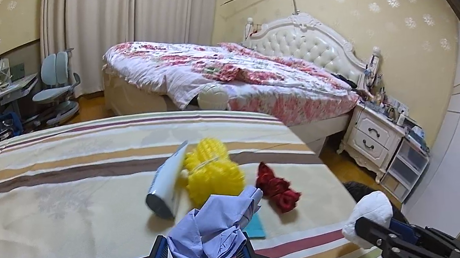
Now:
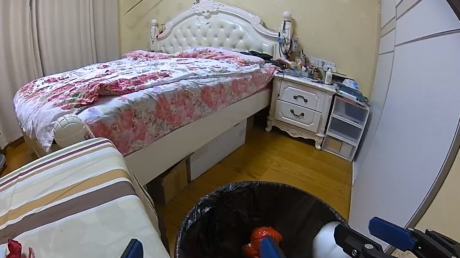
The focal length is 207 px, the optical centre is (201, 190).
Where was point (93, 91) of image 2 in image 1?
[232, 71]
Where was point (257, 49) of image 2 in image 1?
[344, 75]
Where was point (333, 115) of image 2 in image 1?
[397, 156]
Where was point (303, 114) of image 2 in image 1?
[373, 147]
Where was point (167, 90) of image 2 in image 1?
[285, 93]
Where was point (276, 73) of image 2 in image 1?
[358, 103]
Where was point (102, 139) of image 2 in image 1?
[273, 117]
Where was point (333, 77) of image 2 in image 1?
[405, 120]
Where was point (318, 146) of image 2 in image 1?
[377, 180]
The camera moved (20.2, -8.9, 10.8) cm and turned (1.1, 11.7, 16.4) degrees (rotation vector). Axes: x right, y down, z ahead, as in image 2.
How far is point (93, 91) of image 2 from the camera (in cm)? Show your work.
Same point in image 1: (232, 71)
Lens distortion: too large to triangulate
Estimated depth ≈ 54.2 cm
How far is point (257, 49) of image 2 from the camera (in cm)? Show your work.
Same point in image 1: (344, 75)
Lens distortion: too large to triangulate
Estimated depth ≈ 165.3 cm
